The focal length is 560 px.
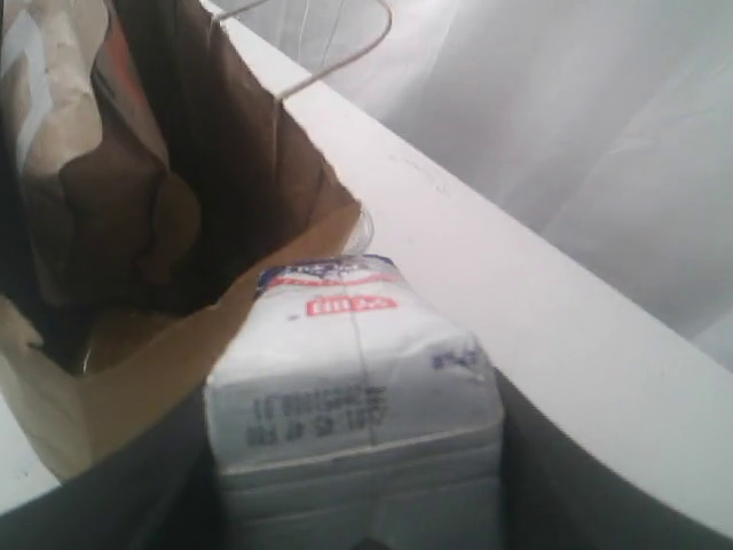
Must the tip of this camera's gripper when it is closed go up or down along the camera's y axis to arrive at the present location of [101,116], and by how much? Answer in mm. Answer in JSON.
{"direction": "up", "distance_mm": 84}

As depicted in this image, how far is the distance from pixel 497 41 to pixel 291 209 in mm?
404

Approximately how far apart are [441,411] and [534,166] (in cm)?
63.9

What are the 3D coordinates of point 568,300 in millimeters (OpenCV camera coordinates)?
(229, 58, 639)

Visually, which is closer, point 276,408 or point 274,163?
point 276,408

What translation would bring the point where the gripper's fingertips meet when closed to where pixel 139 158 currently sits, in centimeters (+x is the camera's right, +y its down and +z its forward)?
(-9.4, -7.0, 11.7)

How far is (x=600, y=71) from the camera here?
1.893ft

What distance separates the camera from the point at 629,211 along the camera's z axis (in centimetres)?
64.7

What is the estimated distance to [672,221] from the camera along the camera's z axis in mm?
628

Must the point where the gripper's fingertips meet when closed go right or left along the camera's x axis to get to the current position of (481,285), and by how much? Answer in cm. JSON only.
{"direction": "right", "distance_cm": 12.7}

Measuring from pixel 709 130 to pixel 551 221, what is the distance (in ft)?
0.655

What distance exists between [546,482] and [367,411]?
26mm

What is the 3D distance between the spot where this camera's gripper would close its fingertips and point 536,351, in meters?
0.502

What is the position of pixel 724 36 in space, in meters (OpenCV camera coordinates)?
(0.322, -0.191, 0.510)

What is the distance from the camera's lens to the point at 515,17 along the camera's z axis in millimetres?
588

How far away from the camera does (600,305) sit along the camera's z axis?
0.649 m

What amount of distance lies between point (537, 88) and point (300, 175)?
0.416 m

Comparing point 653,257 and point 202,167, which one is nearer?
point 202,167

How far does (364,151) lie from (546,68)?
225mm

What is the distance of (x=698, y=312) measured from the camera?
0.675 metres

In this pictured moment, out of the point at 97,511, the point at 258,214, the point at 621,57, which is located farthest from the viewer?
the point at 621,57

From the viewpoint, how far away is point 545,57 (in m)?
0.596

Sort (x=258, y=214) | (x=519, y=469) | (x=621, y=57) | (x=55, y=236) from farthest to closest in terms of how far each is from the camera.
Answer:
(x=621, y=57)
(x=258, y=214)
(x=55, y=236)
(x=519, y=469)

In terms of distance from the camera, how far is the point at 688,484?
539 mm

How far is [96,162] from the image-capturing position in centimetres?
22.5

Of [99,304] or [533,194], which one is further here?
[533,194]

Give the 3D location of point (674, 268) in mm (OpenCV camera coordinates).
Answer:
(357, 22, 660)
